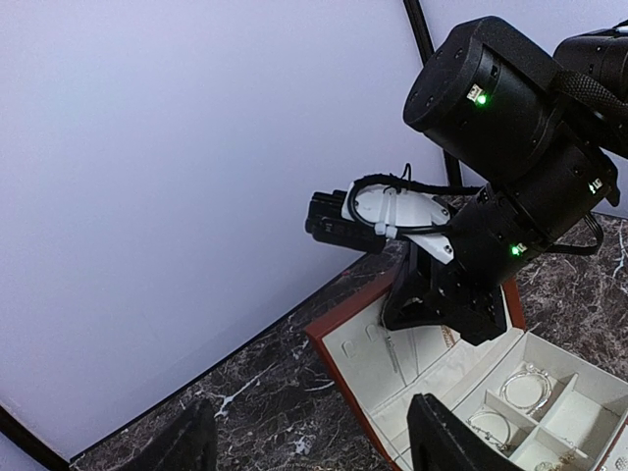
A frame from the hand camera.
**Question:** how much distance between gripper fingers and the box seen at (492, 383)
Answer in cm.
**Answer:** My estimate: 34.5 centimetres.

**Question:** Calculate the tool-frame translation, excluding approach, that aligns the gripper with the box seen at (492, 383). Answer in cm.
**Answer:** The gripper should go 21.7 centimetres right and 20.6 centimetres down.

